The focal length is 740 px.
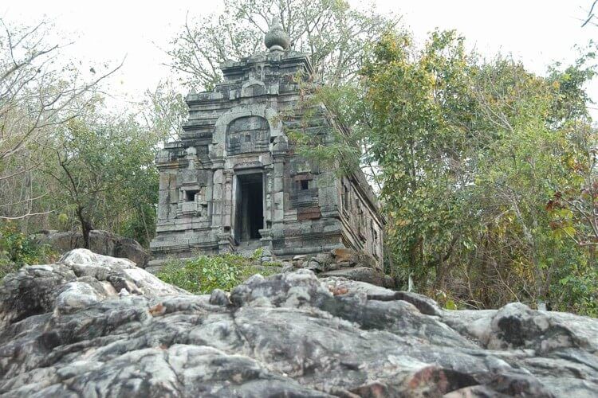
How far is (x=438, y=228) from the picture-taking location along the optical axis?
1427 centimetres

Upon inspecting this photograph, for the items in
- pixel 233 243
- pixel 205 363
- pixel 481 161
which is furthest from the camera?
pixel 233 243

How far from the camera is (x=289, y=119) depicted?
19656 mm

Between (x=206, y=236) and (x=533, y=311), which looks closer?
(x=533, y=311)

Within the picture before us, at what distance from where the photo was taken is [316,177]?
1867cm

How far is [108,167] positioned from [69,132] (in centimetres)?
241

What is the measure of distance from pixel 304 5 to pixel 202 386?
25.4 m

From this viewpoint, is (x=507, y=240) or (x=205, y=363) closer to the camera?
(x=205, y=363)

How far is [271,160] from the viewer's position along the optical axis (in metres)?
19.2

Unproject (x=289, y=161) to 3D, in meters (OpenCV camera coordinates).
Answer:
(-0.26, -0.96, 19.12)

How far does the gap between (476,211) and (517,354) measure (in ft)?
28.9

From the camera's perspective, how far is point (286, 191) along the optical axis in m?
18.8

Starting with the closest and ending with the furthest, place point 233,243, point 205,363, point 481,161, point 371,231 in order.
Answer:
point 205,363 < point 481,161 < point 233,243 < point 371,231

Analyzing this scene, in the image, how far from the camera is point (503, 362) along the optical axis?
5.41 meters

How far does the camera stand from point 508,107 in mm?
15758

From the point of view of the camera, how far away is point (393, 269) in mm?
18609

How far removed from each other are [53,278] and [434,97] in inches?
441

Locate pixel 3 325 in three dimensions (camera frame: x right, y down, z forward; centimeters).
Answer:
(-283, 122, 705)

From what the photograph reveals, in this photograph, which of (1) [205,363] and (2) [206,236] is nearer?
(1) [205,363]

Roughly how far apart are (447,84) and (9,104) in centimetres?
990

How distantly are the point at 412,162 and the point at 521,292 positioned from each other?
3.60 metres

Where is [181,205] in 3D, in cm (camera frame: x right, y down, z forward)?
(-308, 18, 1931)

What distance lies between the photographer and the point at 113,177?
78.7ft
